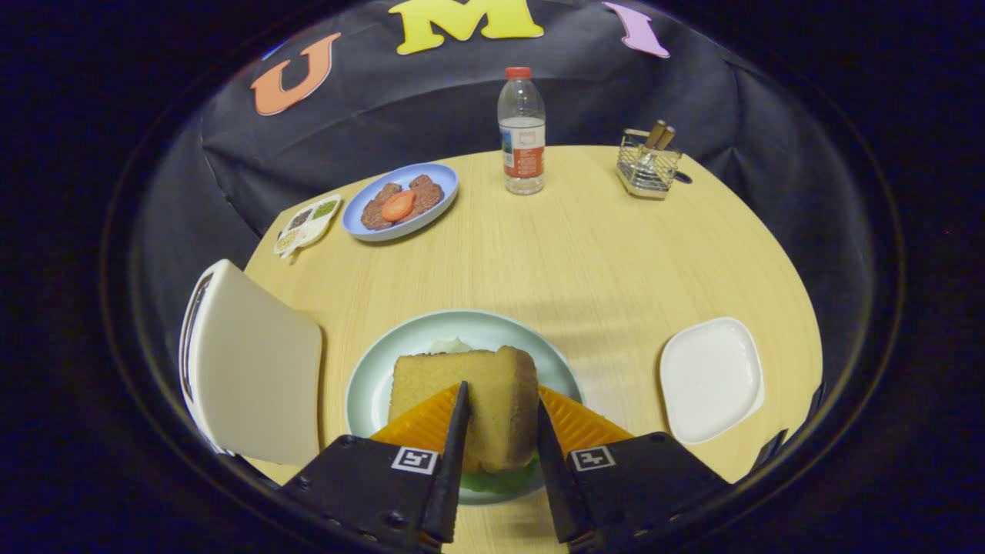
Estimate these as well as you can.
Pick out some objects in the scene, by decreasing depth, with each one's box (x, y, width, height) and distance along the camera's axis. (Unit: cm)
blue plate: [342, 162, 117, 80], 40.1 cm
brown meat patty: [396, 175, 47, 48], 36.9 cm
brown meat patty: [361, 183, 40, 47], 35.3 cm
tomato slice: [382, 190, 34, 32], 34.6 cm
metal wire basket: [616, 128, 66, 71], 30.9 cm
clear plastic bottle: [497, 67, 49, 128], 23.7 cm
light green plate: [346, 310, 237, 195], 18.8 cm

